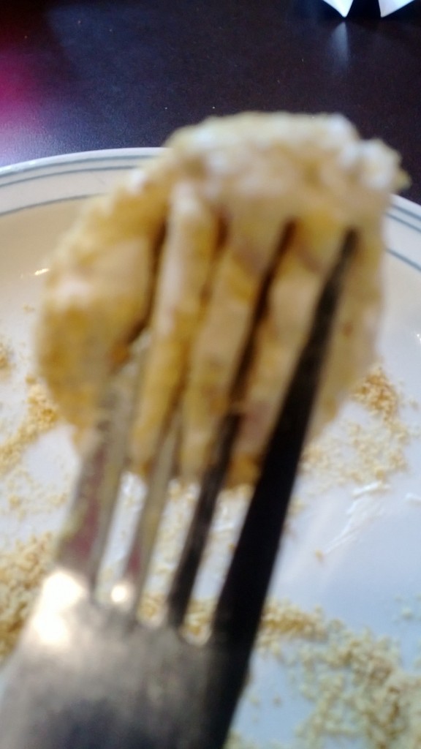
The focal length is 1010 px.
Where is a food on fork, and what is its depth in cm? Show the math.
Pixel: (217, 275)
Edge pixels: (67, 418), (382, 143)
Size in pixels = √((382 - 67)² + (418 - 143)²) = 418 px
True size ≈ 4.0 cm
Depth = focal length × true size / size in pixels = 1010 × 4.0 / 418 = 9.7 cm
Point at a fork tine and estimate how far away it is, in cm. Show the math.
Pixel: (277, 477)
Edge pixels: (229, 638), (352, 231)
Size in pixels = √((352 - 229)² + (638 - 231)²) = 425 px
True size ≈ 4.2 cm
Depth = focal length × true size / size in pixels = 1010 × 4.2 / 425 = 10.0 cm
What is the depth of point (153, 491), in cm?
10.5
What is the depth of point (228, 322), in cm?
9.5
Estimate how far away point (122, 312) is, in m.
0.100
